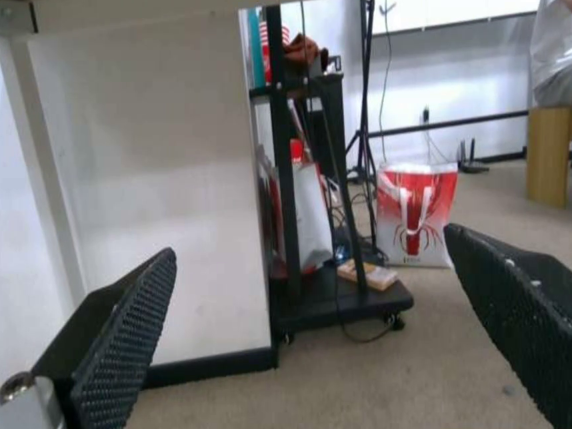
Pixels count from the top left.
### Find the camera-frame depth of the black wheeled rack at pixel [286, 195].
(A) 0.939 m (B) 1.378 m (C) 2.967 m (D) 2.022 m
(A)

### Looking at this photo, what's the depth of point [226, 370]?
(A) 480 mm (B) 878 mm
(B)

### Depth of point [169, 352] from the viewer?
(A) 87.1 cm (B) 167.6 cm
(A)

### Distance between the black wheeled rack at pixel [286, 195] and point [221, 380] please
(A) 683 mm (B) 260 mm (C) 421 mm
(C)

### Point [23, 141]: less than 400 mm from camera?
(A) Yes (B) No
(B)

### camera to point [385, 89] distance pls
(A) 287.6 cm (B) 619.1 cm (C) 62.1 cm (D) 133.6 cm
(A)

